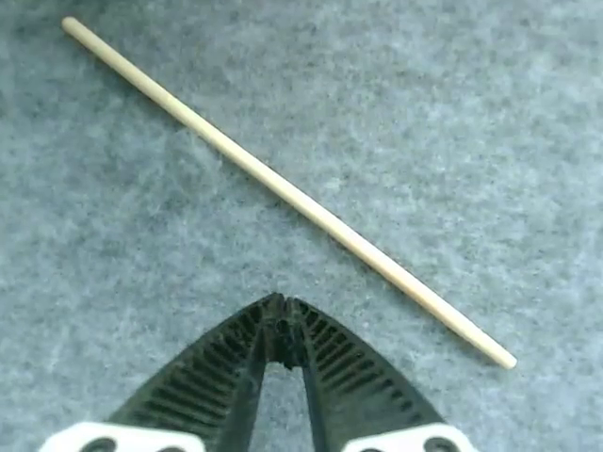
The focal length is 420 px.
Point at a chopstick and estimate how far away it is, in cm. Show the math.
Location: (283, 188)
Edge pixels: (63, 20), (514, 365)
Size in the image = √((514 - 63)² + (365 - 20)²) = 568 px
Actual size ≈ 19.7 cm
Depth = focal length · actual size / size in the image = 420 · 19.7 / 568 = 14.6 cm
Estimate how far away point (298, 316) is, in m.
0.12
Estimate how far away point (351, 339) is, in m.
0.10
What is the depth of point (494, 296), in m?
0.14
